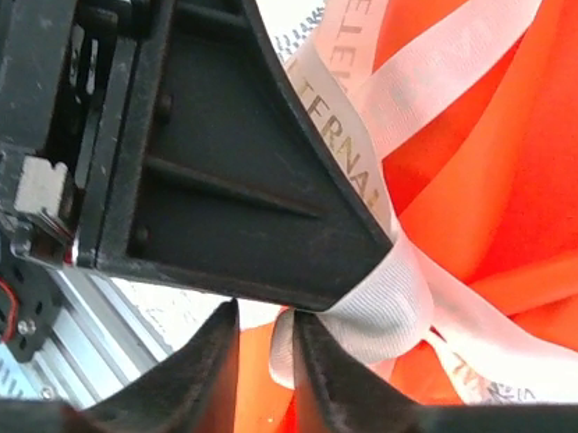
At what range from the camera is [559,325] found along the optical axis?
170 millimetres

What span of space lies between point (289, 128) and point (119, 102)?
4.3cm

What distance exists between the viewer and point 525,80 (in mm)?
164

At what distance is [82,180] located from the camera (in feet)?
0.381

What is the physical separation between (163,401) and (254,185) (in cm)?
6.4

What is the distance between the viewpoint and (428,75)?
168mm

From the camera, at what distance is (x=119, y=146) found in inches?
4.38

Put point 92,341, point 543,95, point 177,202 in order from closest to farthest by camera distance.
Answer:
point 177,202 → point 543,95 → point 92,341

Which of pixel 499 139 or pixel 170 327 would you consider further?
pixel 170 327

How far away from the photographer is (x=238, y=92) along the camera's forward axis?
13.4 centimetres

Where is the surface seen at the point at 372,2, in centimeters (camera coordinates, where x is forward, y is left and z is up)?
(18.3, -2.7, 7.0)

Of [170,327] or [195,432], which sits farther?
[170,327]

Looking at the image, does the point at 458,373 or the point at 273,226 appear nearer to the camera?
the point at 273,226

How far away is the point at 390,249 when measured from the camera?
0.145m

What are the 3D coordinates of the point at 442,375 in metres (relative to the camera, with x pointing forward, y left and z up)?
(0.185, -0.052, -0.054)

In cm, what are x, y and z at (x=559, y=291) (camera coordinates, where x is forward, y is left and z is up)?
(16.0, -7.9, -2.2)

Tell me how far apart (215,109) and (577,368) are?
0.132m

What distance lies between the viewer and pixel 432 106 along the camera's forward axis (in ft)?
0.555

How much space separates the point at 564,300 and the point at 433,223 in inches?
1.80

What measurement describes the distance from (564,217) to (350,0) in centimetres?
9.9

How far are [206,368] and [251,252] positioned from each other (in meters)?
0.041

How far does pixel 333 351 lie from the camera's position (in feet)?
0.349

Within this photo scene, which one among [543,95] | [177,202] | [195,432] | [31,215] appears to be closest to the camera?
[195,432]
